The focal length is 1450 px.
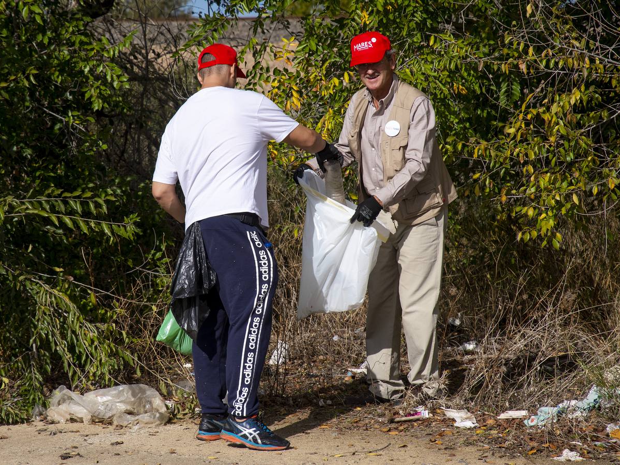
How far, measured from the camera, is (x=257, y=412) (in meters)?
7.36

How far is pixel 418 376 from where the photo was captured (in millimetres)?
8436

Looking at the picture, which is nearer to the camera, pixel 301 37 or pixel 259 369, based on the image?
pixel 259 369

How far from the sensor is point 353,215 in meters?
7.98

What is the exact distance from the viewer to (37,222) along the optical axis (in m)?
9.31

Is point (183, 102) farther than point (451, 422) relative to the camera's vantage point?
Yes

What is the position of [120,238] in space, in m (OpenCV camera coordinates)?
(-1.37, 0.05, 10.43)

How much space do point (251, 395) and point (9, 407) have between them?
7.21ft

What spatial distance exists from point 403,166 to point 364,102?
0.61m

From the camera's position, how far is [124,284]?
10596 mm

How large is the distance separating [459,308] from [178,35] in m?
3.57

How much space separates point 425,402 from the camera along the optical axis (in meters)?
8.44

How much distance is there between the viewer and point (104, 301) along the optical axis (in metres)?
10.3

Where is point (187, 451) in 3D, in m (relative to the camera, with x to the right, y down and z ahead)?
(-0.63, 1.13, 7.46)

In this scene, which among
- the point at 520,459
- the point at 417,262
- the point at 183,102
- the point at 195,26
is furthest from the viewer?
the point at 183,102

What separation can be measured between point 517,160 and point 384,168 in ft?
6.04

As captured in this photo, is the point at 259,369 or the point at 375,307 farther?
the point at 375,307

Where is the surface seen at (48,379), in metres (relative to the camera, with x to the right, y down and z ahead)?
(-1.85, 1.04, 10.23)

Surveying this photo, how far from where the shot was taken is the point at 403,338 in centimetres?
1069

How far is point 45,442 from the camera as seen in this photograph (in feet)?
26.3

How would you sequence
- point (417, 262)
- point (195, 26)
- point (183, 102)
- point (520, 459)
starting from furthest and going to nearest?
point (183, 102)
point (195, 26)
point (417, 262)
point (520, 459)

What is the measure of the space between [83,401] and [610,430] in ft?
10.6

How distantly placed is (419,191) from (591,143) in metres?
1.33
